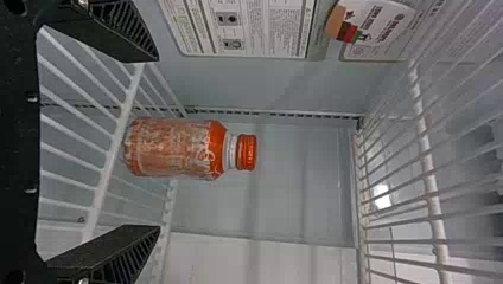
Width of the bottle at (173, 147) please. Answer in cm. 5.4 cm
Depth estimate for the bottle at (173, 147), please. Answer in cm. 24.4 cm
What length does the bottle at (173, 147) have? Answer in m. 0.129 m
